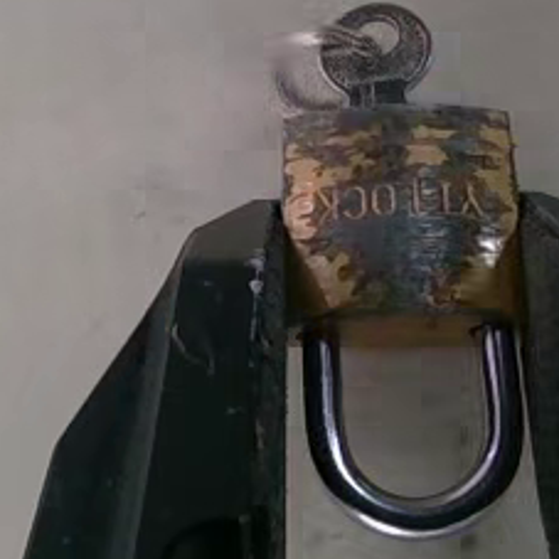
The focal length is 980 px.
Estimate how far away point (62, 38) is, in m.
0.127
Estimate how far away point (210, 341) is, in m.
0.071
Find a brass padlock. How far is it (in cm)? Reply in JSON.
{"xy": [397, 193], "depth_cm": 9.0}
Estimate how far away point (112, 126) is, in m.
0.120
